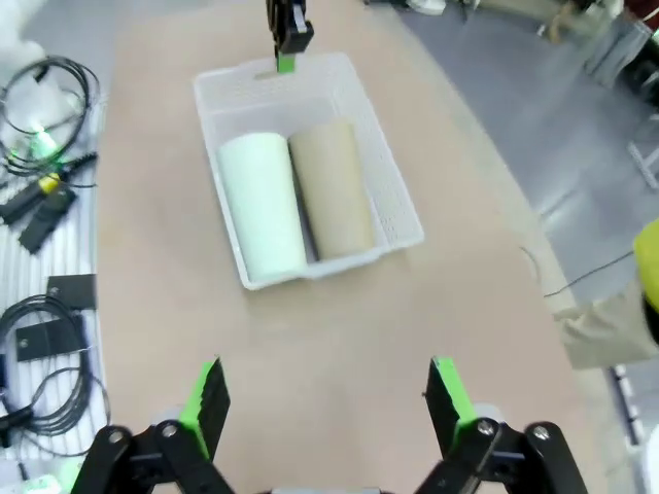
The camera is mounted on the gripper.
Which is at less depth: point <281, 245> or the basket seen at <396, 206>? point <281, 245>
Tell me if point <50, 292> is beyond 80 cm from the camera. no
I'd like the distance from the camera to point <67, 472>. 39.9 cm
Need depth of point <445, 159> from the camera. 57.7 cm
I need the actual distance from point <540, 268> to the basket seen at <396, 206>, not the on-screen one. 147.7 cm
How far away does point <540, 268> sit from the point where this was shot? 159.8 cm
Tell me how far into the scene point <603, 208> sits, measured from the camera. 183.4 cm
